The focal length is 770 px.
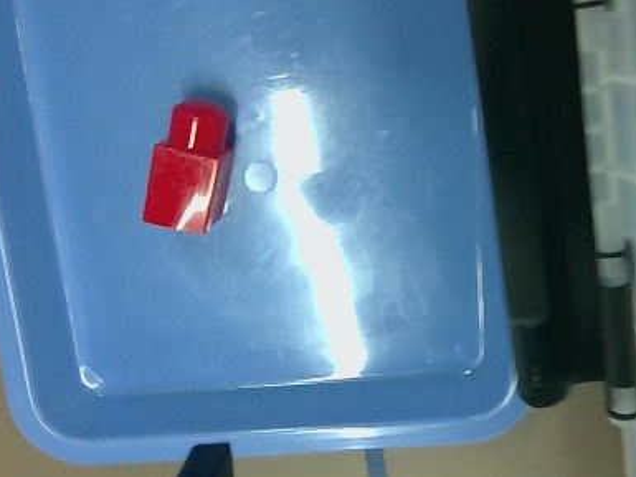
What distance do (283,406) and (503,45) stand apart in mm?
254

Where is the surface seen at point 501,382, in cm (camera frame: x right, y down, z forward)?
(9.4, 7.4, 39.1)

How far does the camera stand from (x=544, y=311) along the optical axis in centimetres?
23.7

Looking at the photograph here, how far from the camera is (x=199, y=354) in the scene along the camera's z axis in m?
0.419

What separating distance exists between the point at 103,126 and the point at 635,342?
0.273 metres

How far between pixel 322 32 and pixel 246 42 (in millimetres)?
37

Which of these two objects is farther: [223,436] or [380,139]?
[223,436]

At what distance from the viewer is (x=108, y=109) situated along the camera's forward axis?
1.260 ft

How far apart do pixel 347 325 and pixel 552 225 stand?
190 millimetres

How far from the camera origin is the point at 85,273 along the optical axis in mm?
411

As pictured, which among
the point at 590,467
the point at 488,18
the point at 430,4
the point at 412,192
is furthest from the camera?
the point at 590,467

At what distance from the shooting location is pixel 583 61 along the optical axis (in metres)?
0.202

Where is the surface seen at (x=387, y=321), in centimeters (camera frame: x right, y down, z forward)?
(3.6, 4.3, 40.2)

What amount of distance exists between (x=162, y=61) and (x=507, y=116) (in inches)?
8.24

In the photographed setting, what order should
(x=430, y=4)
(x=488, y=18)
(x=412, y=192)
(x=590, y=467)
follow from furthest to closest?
(x=590, y=467)
(x=412, y=192)
(x=430, y=4)
(x=488, y=18)

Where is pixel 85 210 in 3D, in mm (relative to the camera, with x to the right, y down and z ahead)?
(-117, -15, 401)

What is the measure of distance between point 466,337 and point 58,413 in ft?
0.702

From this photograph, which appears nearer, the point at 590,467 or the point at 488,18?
the point at 488,18

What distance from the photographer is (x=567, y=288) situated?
0.770 feet

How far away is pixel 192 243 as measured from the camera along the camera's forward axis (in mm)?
401

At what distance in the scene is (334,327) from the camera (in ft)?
1.333

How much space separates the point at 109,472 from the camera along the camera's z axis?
448 mm

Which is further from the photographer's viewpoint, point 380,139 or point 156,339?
point 156,339
